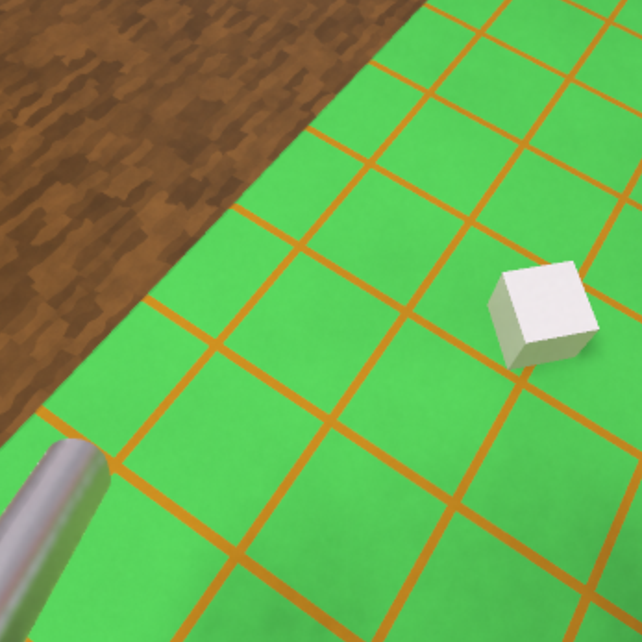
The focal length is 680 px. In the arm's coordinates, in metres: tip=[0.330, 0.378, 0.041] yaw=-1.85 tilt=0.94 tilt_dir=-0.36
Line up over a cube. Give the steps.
Cube: pixel (541, 315)
Where the gripper would land if lowered vertically: (372, 544)
Error right in the picture ≈ 0.060 m
Error up in the picture ≈ 0.074 m
Picture right, in the arm's axes = (cos(yaw), sin(yaw)) = (cos(-1.85), sin(-1.85)) = (-0.276, -0.961)
Picture up, in the arm's axes = (-sin(yaw), cos(yaw)) = (0.961, -0.276)
Move = error right × picture right + error up × picture up = 0.060 × (-0.276, -0.961) + 0.074 × (0.961, -0.276) = (0.055, -0.078) m
Target = tip + move = (0.330, 0.378) + (0.055, -0.078) = (0.385, 0.300) m
Distance to move = √(0.055² + (-0.078)²) = 0.095 m
Lined up already (within 0.02 m)? 0.095 ≥ 0.02, so no
